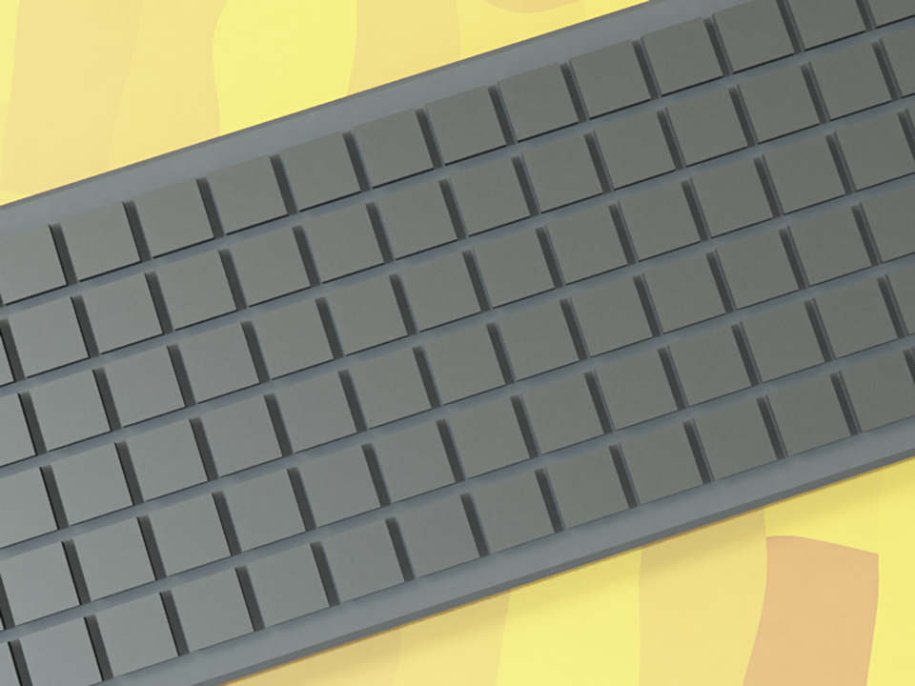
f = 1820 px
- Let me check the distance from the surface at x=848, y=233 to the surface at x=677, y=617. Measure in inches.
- 4.1 inches
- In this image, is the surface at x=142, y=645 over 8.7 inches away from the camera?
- Yes
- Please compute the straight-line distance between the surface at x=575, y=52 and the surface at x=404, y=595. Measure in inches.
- 5.6 inches
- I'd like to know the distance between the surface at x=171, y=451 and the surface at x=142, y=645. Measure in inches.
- 1.9 inches
